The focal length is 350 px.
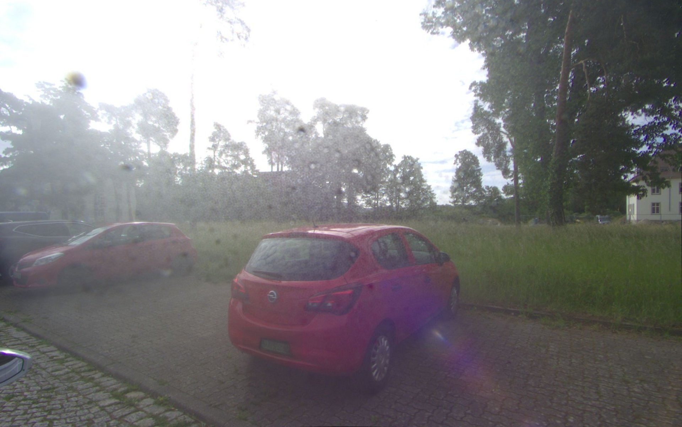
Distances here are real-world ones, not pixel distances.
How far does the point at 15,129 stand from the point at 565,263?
147 ft

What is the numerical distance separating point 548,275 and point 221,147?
7820cm

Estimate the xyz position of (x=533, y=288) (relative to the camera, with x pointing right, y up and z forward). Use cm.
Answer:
(316, -108, 574)

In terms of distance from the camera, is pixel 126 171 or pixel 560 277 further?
pixel 126 171

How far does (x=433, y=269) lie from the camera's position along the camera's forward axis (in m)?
4.43

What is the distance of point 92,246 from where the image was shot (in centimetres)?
796

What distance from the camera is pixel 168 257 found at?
9.38m

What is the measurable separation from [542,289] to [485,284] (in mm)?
878

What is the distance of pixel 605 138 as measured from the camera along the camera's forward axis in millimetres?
16204

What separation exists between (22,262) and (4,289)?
4.68ft

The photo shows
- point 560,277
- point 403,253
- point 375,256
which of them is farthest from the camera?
point 560,277

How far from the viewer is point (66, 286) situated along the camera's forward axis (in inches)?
294

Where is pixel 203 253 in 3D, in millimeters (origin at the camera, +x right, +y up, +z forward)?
(-4550, -1057, 11507)

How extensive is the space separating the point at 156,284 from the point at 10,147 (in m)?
39.2

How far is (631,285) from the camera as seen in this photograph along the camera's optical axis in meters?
5.39

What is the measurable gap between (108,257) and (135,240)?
730mm

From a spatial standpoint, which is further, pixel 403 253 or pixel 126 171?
pixel 126 171

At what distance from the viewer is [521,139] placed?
81.6 feet

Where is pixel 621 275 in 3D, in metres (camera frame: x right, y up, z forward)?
(4.46, -0.85, 5.56)

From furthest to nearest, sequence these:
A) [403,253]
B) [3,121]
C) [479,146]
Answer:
[479,146]
[3,121]
[403,253]

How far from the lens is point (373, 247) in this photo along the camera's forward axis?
138 inches

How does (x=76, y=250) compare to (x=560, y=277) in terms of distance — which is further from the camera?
(x=76, y=250)

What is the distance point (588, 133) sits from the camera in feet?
53.2
